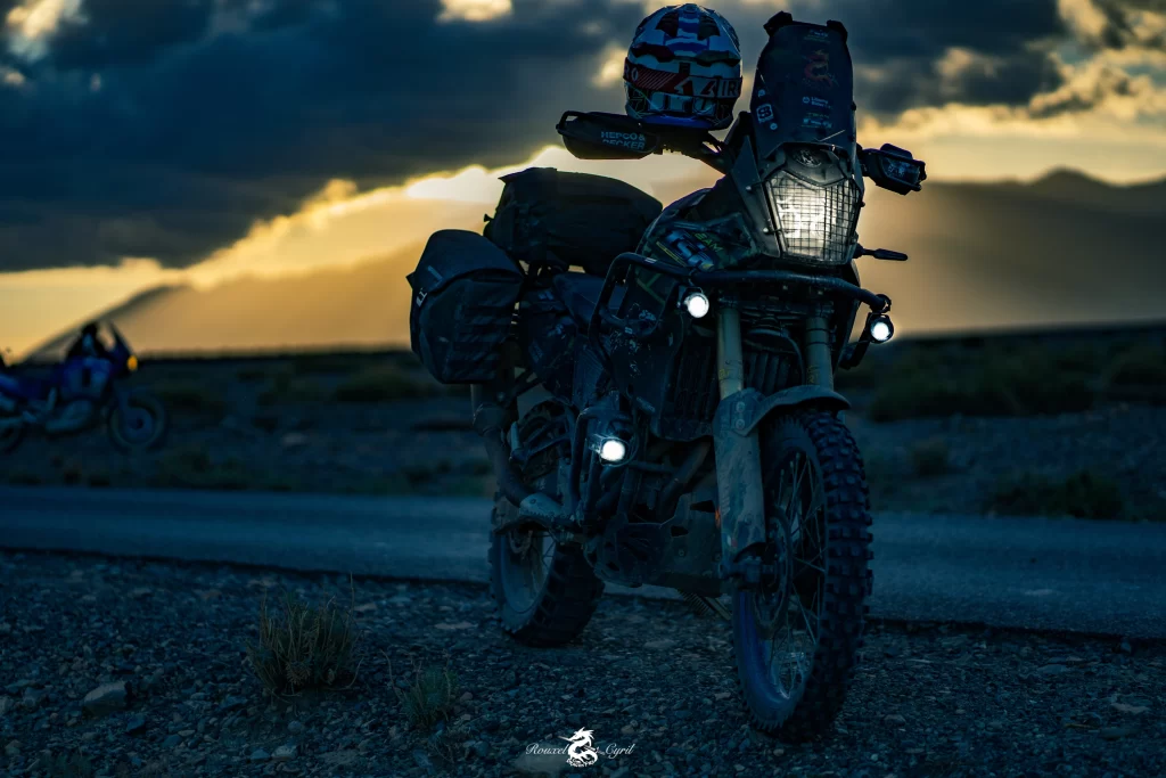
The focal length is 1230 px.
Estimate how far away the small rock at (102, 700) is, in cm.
537.1
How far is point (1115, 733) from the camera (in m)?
4.391
